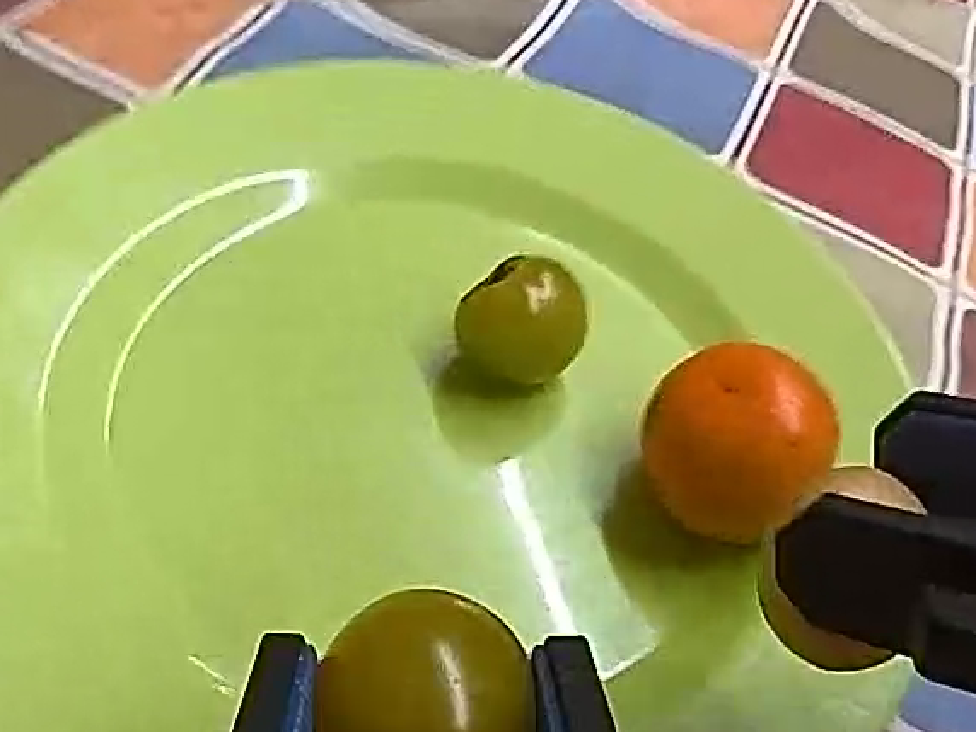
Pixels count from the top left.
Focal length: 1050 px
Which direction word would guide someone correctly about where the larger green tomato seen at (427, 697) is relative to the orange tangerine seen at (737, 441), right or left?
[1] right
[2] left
2
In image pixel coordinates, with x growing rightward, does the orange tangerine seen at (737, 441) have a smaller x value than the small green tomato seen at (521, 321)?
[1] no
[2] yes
1
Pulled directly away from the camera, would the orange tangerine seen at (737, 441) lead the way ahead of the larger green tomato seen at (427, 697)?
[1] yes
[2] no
1
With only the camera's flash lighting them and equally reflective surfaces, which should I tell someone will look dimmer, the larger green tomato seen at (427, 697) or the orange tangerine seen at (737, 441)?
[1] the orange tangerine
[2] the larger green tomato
1
